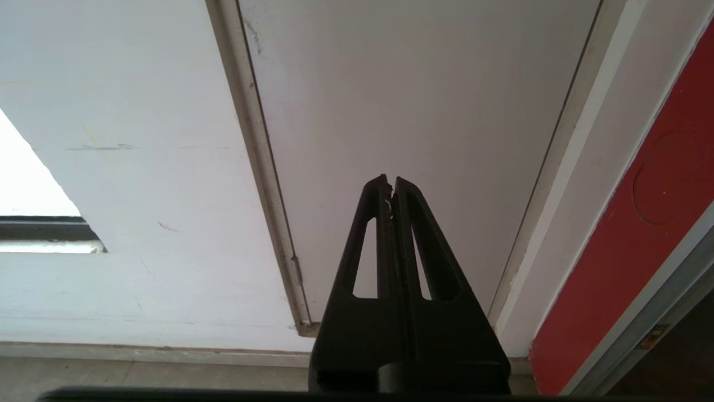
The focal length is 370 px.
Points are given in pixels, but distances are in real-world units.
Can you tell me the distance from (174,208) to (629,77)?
46.94 inches

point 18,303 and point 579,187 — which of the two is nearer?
point 579,187

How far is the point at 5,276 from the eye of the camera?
142.2cm

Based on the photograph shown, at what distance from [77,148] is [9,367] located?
1512mm

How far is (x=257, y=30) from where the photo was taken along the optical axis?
76.9 cm

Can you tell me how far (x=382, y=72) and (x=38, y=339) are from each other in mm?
2095

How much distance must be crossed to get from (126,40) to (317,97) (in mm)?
425

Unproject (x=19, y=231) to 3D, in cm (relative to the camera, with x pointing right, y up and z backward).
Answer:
(-123.4, -11.3, -133.1)

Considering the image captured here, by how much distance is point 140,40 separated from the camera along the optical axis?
0.787 meters

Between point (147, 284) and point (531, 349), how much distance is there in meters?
1.557

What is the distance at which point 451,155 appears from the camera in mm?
945

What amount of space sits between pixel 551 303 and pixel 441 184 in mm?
714

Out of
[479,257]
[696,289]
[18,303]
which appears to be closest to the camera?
[696,289]

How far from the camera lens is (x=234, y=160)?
0.959m

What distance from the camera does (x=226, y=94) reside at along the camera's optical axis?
2.745 feet

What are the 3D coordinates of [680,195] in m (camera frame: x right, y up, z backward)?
(0.663, 0.011, -0.739)

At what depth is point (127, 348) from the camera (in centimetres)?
167.8

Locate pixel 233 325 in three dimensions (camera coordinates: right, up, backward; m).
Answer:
(-0.503, -0.507, -1.484)

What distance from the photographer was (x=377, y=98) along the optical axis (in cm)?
85.0

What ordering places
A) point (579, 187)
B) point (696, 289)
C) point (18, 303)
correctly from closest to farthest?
point (696, 289), point (579, 187), point (18, 303)

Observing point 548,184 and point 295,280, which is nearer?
point 548,184

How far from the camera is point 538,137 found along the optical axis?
90.1 cm

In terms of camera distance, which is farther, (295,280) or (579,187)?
(295,280)
